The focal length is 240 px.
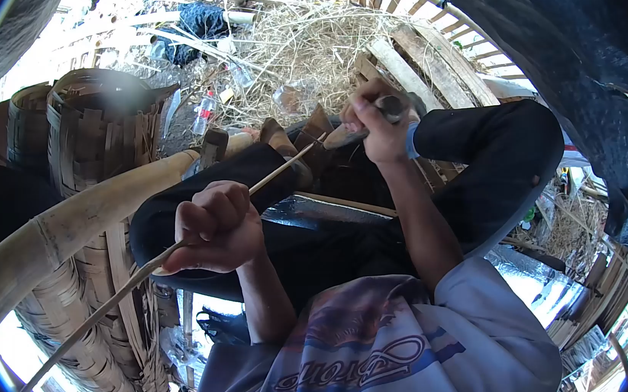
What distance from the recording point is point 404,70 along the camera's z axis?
25.53 inches

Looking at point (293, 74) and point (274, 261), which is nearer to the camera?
point (274, 261)

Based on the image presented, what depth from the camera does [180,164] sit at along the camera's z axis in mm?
488

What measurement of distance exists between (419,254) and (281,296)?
0.681ft

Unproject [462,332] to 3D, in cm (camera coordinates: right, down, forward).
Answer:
(17.0, 15.8, 19.6)

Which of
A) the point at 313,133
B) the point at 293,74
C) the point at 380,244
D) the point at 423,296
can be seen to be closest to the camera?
the point at 423,296

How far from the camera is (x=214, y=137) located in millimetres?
511

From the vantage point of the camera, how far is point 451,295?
10.43 inches

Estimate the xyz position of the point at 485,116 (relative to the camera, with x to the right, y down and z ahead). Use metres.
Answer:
(0.287, -0.132, 0.297)

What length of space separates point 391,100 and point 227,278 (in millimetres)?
279

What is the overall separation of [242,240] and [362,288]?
20.2 centimetres

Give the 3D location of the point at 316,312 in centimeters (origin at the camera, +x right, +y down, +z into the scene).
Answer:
(0.4, 15.7, 28.9)

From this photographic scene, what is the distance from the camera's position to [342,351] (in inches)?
8.85

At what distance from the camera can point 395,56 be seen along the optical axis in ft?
2.096

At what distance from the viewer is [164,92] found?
0.512 meters

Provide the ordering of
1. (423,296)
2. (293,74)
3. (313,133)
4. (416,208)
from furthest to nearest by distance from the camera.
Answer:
1. (293,74)
2. (313,133)
3. (423,296)
4. (416,208)

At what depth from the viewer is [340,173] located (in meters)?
0.785

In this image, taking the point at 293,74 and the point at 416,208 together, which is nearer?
the point at 416,208

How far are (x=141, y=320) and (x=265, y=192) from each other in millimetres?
655

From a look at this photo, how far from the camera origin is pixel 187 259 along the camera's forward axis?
0.488ft

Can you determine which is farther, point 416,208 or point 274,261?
point 274,261

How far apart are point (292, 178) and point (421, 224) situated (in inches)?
13.16

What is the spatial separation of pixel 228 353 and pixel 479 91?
1.011 metres
